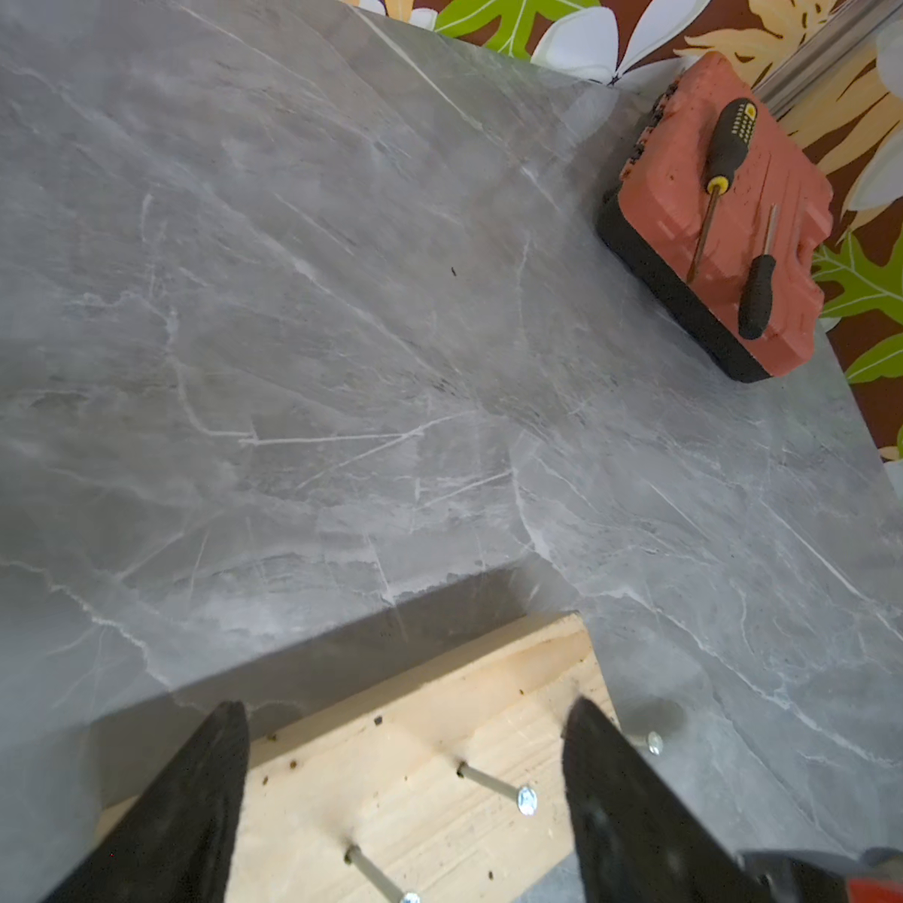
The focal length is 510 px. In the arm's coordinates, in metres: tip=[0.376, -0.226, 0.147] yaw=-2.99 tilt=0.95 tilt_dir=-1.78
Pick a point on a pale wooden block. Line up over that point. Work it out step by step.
Pale wooden block: pixel (349, 779)
Spot straight below the gripper: (259, 701)
Gap right in the image ≈ 0.026 m
Gap up in the image ≈ -0.022 m
Image right, in the arm's axes = (cos(yaw), sin(yaw)) = (cos(-2.99), sin(-2.99)) = (-0.989, -0.151)
Image up, in the arm's axes = (-sin(yaw), cos(yaw)) = (0.151, -0.989)
Move = gap right * image right + gap up * image up = 0.026 * (-0.989, -0.151) + (-0.022) * (0.151, -0.989) = (-0.029, 0.018) m
New position = tip + move = (0.376, -0.226) + (-0.029, 0.018) = (0.347, -0.208) m
Distance to move = sqrt((-0.029)^2 + 0.018^2) = 0.034 m
Lined up already (within 0.02 m)? 0.034 >= 0.02, so no
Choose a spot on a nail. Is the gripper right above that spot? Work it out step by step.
Nail: pixel (520, 795)
Spot straight below the gripper: (259, 701)
Gap right in the image ≈ 0.089 m
Gap up in the image ≈ -0.030 m
Image right, in the arm's axes = (cos(yaw), sin(yaw)) = (cos(-2.99), sin(-2.99)) = (-0.989, -0.151)
Image up, in the arm's axes = (-sin(yaw), cos(yaw)) = (0.151, -0.989)
Move = gap right * image right + gap up * image up = 0.089 * (-0.989, -0.151) + (-0.030) * (0.151, -0.989) = (-0.093, 0.016) m
New position = tip + move = (0.376, -0.226) + (-0.093, 0.016) = (0.283, -0.210) m
Distance to move = sqrt((-0.093)^2 + 0.016^2) = 0.094 m
Lined up (within 0.02 m)? 0.094 >= 0.02, so no
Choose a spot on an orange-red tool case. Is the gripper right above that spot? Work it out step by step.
Orange-red tool case: pixel (650, 220)
Spot straight below the gripper: (259, 701)
Gap right in the image ≈ 0.243 m
Gap up in the image ≈ 0.296 m
Image right, in the arm's axes = (cos(yaw), sin(yaw)) = (cos(-2.99), sin(-2.99)) = (-0.989, -0.151)
Image up, in the arm's axes = (-sin(yaw), cos(yaw)) = (0.151, -0.989)
Move = gap right * image right + gap up * image up = 0.243 * (-0.989, -0.151) + 0.296 * (0.151, -0.989) = (-0.196, -0.329) m
New position = tip + move = (0.376, -0.226) + (-0.196, -0.329) = (0.180, -0.555) m
Distance to move = sqrt((-0.196)^2 + (-0.329)^2) = 0.383 m
Lined up (within 0.02 m)? 0.383 >= 0.02, so no
